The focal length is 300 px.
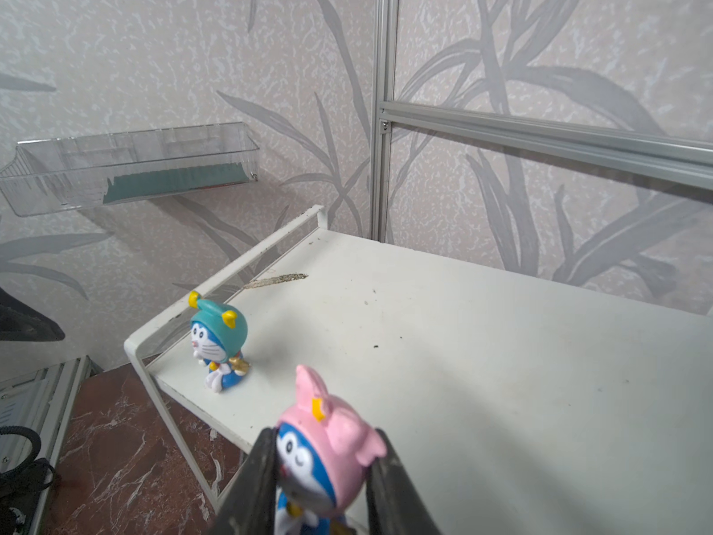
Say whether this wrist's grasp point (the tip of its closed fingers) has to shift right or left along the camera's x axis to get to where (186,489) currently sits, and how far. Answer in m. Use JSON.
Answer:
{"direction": "left", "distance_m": 0.234}

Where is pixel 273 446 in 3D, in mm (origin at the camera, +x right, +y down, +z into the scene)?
(-24, 47, 82)

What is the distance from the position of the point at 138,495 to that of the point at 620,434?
54.7 cm

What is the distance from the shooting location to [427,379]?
166mm

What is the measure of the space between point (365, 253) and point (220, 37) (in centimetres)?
47.1

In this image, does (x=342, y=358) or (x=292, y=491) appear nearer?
(x=292, y=491)

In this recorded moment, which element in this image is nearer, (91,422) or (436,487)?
(436,487)

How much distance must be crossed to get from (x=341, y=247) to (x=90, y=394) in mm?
603

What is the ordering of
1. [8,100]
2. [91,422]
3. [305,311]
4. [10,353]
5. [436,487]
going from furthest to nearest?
1. [10,353]
2. [91,422]
3. [8,100]
4. [305,311]
5. [436,487]

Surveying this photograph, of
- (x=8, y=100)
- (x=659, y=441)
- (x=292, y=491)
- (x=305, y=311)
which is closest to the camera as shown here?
(x=292, y=491)

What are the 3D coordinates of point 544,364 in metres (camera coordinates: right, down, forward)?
(0.100, 0.049, 0.178)

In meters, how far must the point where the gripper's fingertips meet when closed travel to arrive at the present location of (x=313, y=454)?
0.02

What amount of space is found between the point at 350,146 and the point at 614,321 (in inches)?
23.14

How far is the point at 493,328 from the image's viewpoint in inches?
7.84

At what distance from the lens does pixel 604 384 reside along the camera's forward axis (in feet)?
0.55

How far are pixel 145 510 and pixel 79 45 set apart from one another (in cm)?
63.5

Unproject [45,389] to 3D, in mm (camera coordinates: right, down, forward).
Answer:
(-612, 225, 516)

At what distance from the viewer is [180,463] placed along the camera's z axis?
432 mm

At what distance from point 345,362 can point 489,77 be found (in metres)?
0.47

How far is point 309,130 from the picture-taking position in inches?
24.61

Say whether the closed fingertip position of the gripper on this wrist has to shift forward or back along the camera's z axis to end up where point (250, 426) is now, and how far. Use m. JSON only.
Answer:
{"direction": "forward", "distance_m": 0.047}

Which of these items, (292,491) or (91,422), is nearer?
(292,491)

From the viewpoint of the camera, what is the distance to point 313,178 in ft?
2.23

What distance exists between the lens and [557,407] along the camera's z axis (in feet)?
0.51

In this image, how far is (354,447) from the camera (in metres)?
0.07

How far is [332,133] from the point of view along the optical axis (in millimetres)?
654

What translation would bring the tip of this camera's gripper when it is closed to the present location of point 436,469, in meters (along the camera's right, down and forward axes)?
(0.046, 0.028, 0.037)
